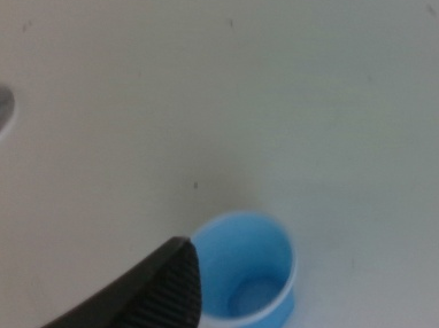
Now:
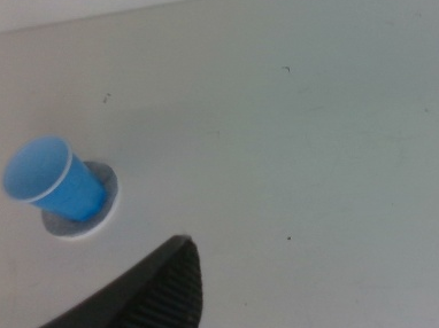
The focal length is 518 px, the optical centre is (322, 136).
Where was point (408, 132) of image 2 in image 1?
[345, 99]
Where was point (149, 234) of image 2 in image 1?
[36, 166]
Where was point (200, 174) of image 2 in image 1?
[110, 113]
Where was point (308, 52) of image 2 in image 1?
[256, 10]
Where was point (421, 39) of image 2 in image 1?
[375, 14]
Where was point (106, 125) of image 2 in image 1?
[19, 51]
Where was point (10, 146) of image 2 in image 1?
out of view
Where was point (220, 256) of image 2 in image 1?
[110, 198]
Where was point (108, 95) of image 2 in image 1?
[30, 23]
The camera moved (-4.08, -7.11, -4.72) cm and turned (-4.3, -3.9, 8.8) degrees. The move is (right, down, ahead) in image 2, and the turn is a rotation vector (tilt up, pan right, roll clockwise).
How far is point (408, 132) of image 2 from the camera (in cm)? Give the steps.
Same point in image 1: (345, 99)
Lens distortion: small
Corrected for the turn = (345, 99) rotated by (4.3, 3.9, -8.8) degrees = (372, 54)
Disparity in y = 54 - 132 = -78 px
Pixels from centre = 54 - 136 = -82 px
Depth = (focal length · move down - pixels from centre · move ahead) / disparity = (518 · (-7.11) - (-82) · (-4.72)) / (-78) = (-3682.98 - 387.04) / (-78) = -4070.02 / (-78) = 52.2 cm
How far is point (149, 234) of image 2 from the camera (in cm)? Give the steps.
Same point in image 1: (36, 166)
Lens distortion: small
Corrected for the turn = (36, 166) rotated by (4.3, 3.9, -8.8) degrees = (86, 166)
Disparity in y = 166 - 234 = -68 px
Pixels from centre = 166 - 136 = 30 px
Depth = (focal length · move down - pixels from centre · move ahead) / disparity = (518 · (-7.11) - 30 · (-4.72)) / (-68) = (-3682.98 - (-141.6)) / (-68) = -3541.38 / (-68) = 52.1 cm
